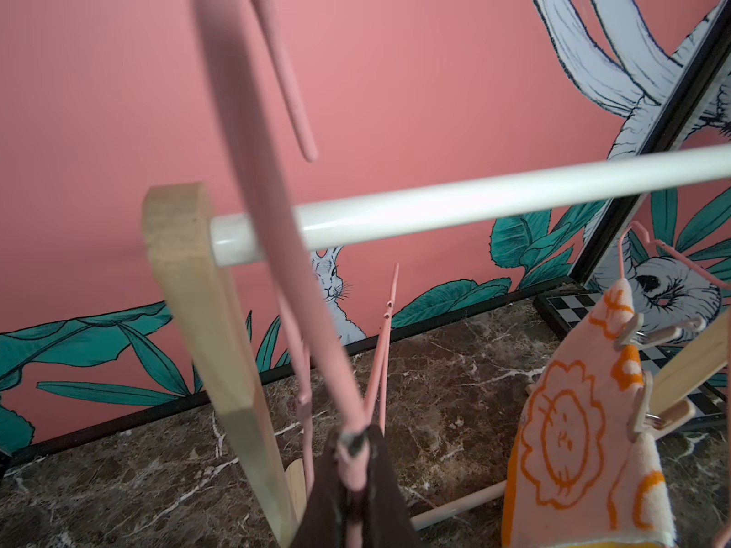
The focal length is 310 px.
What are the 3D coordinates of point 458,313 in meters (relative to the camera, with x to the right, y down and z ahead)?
(0.207, 0.083, 0.710)

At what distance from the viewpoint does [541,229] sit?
2.245 ft

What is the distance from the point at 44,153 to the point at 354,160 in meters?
0.327

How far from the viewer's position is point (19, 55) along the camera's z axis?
0.755 feet

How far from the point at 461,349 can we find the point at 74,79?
2.123 ft

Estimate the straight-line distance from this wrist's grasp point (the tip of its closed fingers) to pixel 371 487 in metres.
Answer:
0.027

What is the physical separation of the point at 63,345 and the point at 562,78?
0.802 m

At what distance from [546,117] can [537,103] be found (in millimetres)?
36

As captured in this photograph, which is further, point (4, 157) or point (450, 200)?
point (4, 157)

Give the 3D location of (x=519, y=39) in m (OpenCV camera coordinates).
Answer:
(0.208, -0.299, 0.423)

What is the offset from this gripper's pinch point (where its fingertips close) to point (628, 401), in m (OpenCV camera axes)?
(0.240, 0.058, 0.195)

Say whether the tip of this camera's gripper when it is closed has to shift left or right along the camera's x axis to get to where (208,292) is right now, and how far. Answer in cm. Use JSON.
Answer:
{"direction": "left", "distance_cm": 3.3}

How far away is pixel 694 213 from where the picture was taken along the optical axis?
0.627 metres

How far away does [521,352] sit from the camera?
24.38 inches

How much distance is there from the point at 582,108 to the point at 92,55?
2.203 ft

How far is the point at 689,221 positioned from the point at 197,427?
970 mm

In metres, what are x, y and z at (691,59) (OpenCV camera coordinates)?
(0.558, -0.345, 0.552)

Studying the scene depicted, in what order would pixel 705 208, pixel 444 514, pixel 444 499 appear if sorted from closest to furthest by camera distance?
pixel 444 514 → pixel 444 499 → pixel 705 208

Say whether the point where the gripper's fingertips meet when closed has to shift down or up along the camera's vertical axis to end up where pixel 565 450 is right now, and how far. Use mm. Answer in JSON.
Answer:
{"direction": "down", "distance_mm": 140}

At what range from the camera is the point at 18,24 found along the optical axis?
0.221 meters

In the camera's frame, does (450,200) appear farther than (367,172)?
No

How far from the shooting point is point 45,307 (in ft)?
1.145

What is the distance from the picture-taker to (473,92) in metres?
0.439

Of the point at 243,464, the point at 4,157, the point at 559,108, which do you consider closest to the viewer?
the point at 243,464

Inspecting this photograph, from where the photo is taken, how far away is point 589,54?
0.477m

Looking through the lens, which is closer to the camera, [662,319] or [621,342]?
[621,342]

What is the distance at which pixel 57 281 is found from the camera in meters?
0.339
